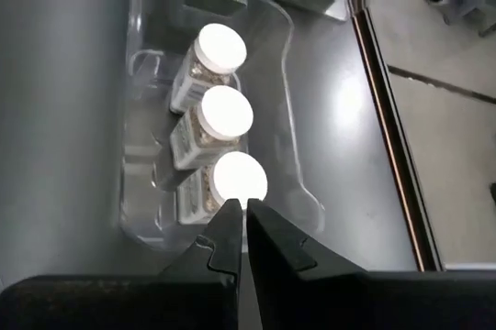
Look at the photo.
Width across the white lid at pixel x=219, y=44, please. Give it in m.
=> 0.046 m
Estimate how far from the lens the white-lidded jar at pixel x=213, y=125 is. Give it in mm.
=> 239 mm
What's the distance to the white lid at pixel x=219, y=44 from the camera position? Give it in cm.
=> 26.8 cm
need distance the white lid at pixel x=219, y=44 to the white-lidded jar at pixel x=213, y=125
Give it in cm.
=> 8.2 cm
